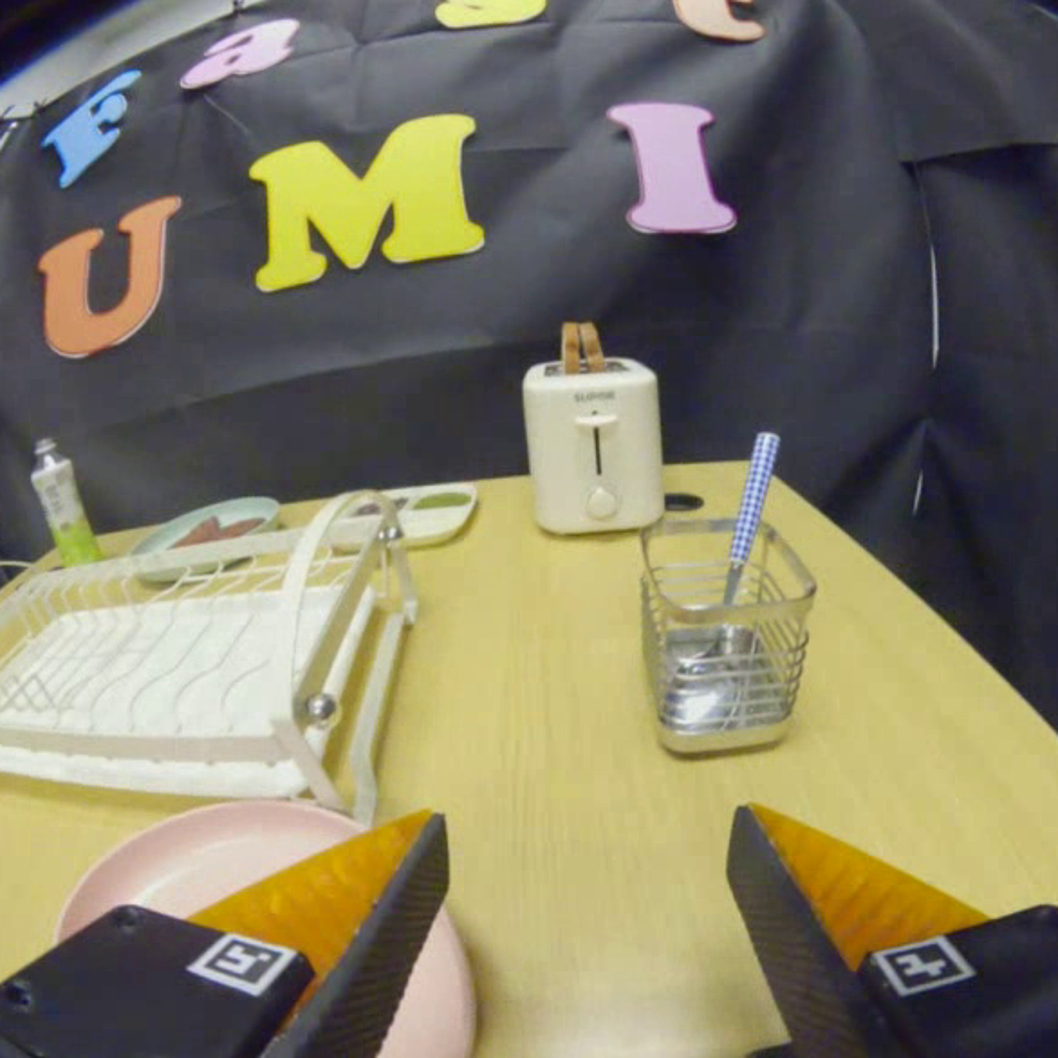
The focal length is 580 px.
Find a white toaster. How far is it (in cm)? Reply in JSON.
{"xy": [591, 407], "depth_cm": 47.8}
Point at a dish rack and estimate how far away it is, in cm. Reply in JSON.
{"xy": [150, 674], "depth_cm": 34.9}
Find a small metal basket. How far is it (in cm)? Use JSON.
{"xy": [719, 629], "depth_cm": 26.5}
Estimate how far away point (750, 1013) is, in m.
0.146
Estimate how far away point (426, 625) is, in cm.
43.3
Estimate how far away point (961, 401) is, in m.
0.726
